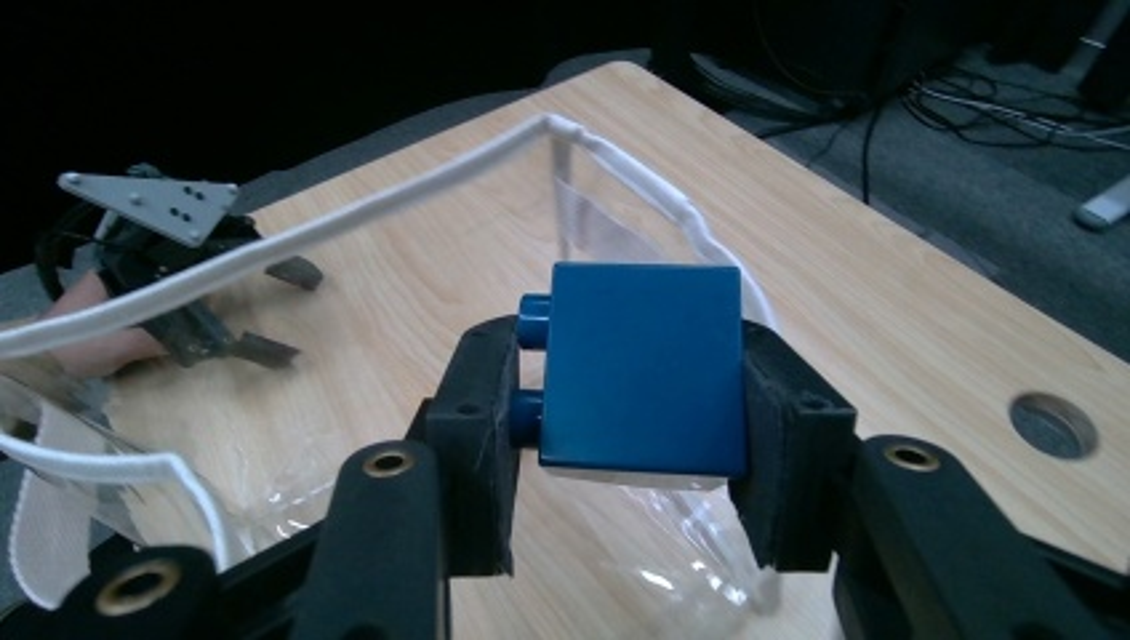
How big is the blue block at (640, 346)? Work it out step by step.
Actual size ≈ 3.4 cm
Edges: (638, 471), (642, 266)
Apparent size = √((642 - 638)² + (471 - 266)²) = 205 px
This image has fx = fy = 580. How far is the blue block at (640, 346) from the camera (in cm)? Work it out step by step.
Distance = focal length × actual size / apparent size = 580 × 3.4 / 205 = 9.6 cm
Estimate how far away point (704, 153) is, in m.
0.57
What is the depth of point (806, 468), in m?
0.07
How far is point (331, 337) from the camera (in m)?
0.45
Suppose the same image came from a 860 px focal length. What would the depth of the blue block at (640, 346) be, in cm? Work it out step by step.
Distance = focal length × actual size / apparent size = 860 × 3.4 / 205 = 14.3 cm
